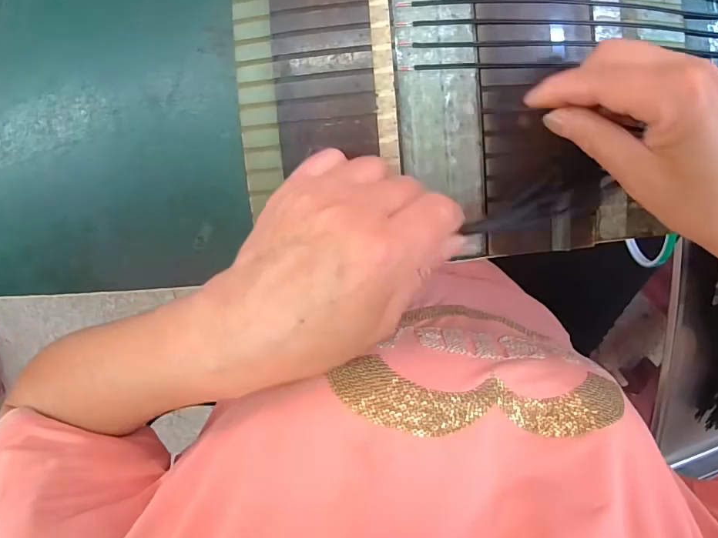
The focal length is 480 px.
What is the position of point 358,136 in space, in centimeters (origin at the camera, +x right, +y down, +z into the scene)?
(-0.1, -6.9, 23.9)

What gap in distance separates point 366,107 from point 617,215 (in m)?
0.157

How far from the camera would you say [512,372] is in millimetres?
225

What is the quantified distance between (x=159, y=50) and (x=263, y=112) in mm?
80

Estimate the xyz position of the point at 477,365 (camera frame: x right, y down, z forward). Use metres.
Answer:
(0.058, 0.049, 0.228)

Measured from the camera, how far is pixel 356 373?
0.219 m

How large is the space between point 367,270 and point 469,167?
4.04 inches

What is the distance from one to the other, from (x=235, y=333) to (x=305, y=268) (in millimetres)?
44

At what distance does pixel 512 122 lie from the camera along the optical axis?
0.232m

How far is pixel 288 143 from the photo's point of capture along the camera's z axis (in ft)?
0.797

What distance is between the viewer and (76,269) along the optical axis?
28.7cm

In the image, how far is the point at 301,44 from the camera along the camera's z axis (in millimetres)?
225

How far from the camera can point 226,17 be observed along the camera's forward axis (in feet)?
0.748

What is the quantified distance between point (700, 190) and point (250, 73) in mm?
225

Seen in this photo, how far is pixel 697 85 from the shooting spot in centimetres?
13.3

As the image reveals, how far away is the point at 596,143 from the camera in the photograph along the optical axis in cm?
18.2

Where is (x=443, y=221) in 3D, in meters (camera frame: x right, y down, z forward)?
(0.036, -0.020, 0.196)

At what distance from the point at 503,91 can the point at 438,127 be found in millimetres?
40
